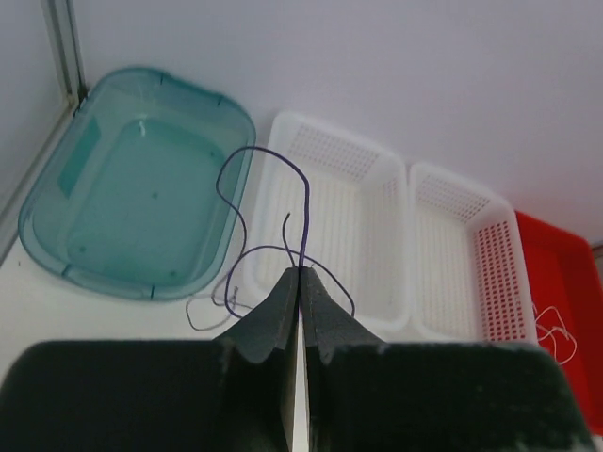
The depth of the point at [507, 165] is 71 centimetres.
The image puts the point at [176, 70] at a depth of 61 centimetres.
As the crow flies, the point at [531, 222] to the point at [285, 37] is 69 centimetres.
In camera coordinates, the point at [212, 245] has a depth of 56 centimetres.
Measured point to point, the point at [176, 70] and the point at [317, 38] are 24 centimetres apart.
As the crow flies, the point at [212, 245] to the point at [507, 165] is 58 centimetres.
